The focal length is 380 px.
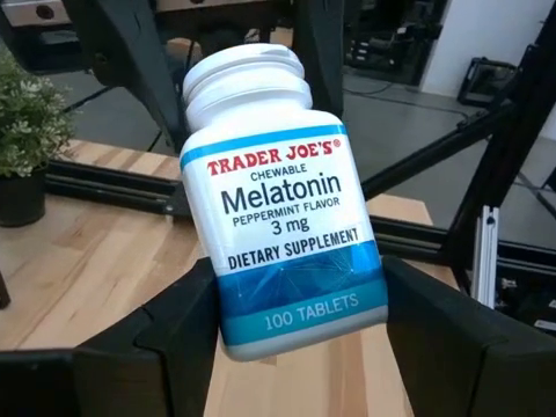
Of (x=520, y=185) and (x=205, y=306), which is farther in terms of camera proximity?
(x=520, y=185)

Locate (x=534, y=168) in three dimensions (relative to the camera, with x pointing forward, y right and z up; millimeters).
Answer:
(3502, 2337, 364)

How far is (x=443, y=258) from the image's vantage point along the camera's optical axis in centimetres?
57.0

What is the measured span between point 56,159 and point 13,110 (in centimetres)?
22.9

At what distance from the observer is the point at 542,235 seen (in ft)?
8.48

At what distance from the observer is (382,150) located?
10.363 feet

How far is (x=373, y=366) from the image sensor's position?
0.39m

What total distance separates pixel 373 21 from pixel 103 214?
484 mm

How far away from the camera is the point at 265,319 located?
92 millimetres

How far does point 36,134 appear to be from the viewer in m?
0.42

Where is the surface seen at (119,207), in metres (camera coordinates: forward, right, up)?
(0.568, -0.244, 0.001)

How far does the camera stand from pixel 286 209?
0.319ft

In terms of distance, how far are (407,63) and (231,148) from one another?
187.86 inches

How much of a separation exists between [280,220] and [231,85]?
0.134ft

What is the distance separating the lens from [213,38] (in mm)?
163

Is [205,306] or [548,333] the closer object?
[205,306]

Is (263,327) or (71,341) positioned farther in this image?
(71,341)

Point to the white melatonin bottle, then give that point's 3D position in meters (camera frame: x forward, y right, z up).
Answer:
[276,203], at (0.097, -0.001, 0.001)
